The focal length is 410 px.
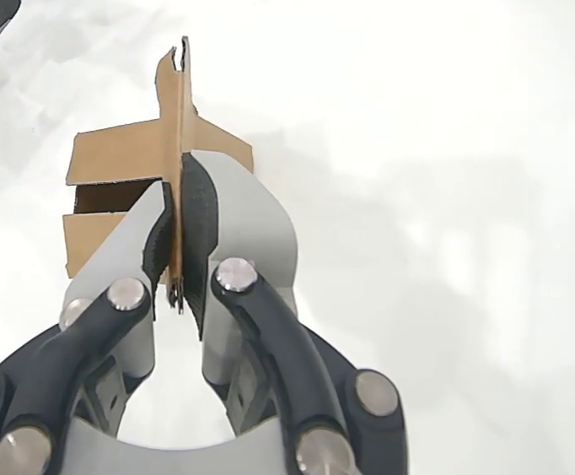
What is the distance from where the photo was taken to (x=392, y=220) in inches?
10.11

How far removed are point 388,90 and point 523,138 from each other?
75 mm

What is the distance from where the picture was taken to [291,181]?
271 mm

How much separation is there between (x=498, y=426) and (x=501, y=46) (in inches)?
7.92

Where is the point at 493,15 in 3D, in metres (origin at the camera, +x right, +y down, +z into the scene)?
(0.122, -0.128, 0.243)

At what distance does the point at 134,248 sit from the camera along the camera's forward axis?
0.088 m

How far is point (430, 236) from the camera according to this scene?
0.252 meters

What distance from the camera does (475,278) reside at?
24.7 centimetres

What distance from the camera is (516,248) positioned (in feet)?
0.796

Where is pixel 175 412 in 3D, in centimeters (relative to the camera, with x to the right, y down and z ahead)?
(-7.7, 11.8, 28.8)

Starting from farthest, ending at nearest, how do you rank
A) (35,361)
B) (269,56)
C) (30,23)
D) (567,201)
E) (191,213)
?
(30,23) > (269,56) > (567,201) > (191,213) > (35,361)

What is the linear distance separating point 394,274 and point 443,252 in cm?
2.9

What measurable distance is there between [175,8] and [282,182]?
0.171 meters

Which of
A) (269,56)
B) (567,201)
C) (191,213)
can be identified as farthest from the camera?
(269,56)

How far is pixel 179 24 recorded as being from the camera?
293 mm

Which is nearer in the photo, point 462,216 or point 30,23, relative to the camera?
point 462,216

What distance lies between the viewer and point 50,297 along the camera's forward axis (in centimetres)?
31.6

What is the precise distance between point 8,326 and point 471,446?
0.338 m

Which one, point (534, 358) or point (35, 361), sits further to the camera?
point (534, 358)

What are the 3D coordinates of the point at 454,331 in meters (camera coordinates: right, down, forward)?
(0.085, 0.049, 0.249)

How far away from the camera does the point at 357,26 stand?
0.261 m

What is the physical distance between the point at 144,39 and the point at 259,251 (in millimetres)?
288

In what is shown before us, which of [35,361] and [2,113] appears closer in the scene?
[35,361]
